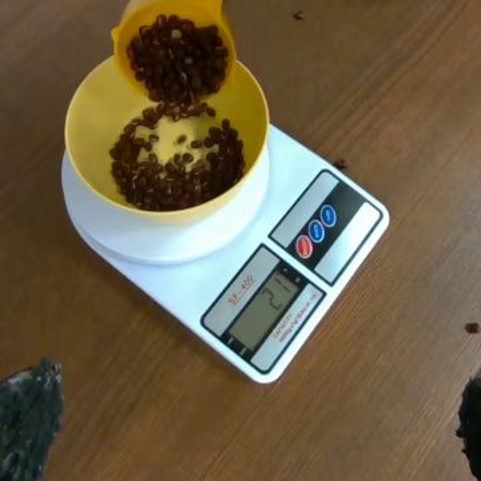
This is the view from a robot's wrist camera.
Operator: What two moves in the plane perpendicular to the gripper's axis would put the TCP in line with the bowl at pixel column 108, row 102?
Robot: Needs 10.3 centimetres to the left and 3.0 centimetres up to point at the bowl at pixel column 108, row 102.
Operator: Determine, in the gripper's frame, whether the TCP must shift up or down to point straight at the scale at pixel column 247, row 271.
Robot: In the gripper's frame, the vertical direction toward the scale at pixel column 247, row 271 is down.
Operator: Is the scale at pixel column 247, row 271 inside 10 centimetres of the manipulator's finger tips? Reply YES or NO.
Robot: NO
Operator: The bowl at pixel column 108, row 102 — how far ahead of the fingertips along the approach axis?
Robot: 22.2 centimetres ahead.
